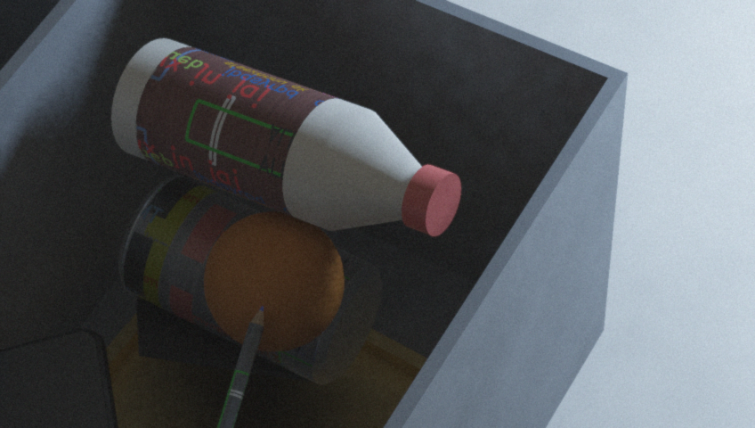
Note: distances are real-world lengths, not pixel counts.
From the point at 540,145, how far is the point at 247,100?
15.7 centimetres

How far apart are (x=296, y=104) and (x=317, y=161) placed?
0.034m

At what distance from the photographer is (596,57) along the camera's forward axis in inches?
50.38

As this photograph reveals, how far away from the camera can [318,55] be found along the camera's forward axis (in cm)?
109.8

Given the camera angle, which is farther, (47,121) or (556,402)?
(556,402)

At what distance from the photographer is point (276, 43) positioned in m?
1.109

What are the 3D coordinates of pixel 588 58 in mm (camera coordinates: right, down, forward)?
(98, -72, 994)

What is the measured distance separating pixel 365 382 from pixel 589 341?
0.122 m

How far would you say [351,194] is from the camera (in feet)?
3.174

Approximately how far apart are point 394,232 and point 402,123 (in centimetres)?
10.3

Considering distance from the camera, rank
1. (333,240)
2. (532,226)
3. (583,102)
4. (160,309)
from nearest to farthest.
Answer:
(532,226), (583,102), (160,309), (333,240)

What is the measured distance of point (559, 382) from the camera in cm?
111.9

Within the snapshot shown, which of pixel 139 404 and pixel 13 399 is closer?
pixel 13 399

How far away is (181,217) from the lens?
1.069m

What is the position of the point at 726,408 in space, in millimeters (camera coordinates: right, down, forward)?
(186, 103, 1135)

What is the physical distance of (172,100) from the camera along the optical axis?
3.297 ft

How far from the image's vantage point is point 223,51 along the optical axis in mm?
1141
